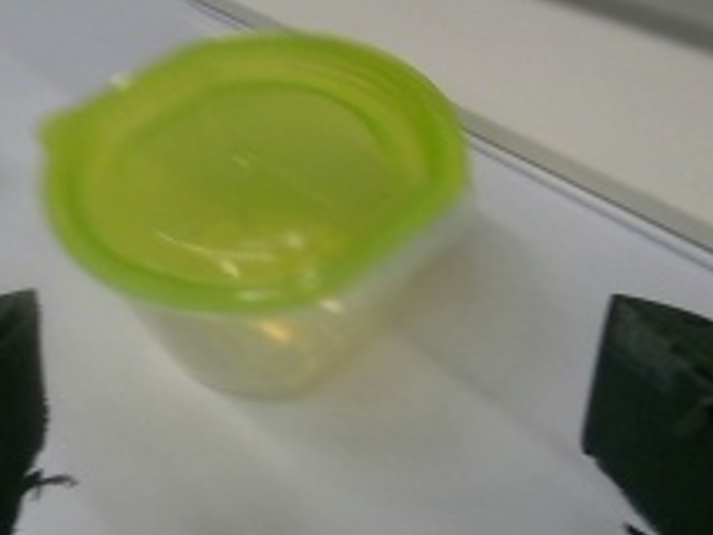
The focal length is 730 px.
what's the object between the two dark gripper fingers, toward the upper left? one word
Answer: container
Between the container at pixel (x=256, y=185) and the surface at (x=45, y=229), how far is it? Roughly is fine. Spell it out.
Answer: Eleven centimetres
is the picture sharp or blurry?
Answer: a bit blurry
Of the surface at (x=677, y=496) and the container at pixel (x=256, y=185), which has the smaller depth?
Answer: The surface at (x=677, y=496)
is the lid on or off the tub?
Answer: on the tub
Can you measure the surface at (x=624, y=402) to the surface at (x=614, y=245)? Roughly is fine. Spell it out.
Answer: Sixteen centimetres
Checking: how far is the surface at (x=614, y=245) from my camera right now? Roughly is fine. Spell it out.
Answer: Twenty-four centimetres
